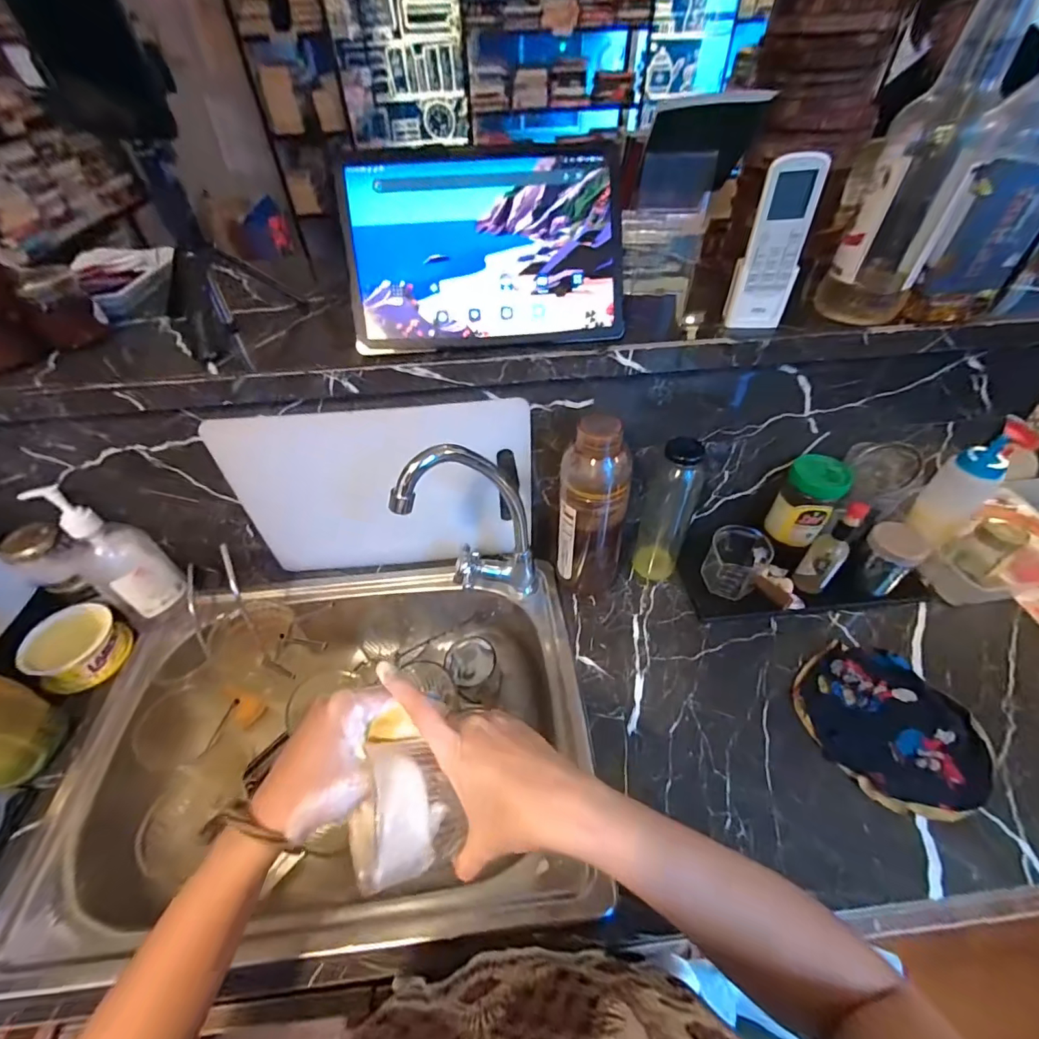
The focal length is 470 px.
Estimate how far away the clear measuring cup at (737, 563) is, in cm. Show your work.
Edge pixels: (752, 528), (724, 599)
Real span ≈ 9.7 cm
Span in pixels = √((752 - 724)² + (599 - 528)²) = 76 px
Distance from the camera = focal length × real span / span in pixels = 470 × 9.7 / 76 = 60.0 cm
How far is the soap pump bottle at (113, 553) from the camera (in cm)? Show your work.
Edge pixels: (30, 489), (175, 605)
Real span ≈ 21.4 cm
Span in pixels = √((175 - 30)² + (605 - 489)²) = 186 px
Distance from the camera = focal length × real span / span in pixels = 470 × 21.4 / 186 = 54.1 cm
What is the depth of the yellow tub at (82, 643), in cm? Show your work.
Edge pixels: (39, 685), (113, 611)
Real span ≈ 12.1 cm
Span in pixels = √((113 - 39)² + (685 - 611)²) = 105 px
Distance from the camera = focal length × real span / span in pixels = 470 × 12.1 / 105 = 54.2 cm
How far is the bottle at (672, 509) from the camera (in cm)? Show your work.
Edge pixels: (692, 437), (644, 580)
Real span ≈ 18.4 cm
Span in pixels = √((692 - 644)² + (580 - 437)²) = 151 px
Distance from the camera = focal length × real span / span in pixels = 470 × 18.4 / 151 = 57.3 cm
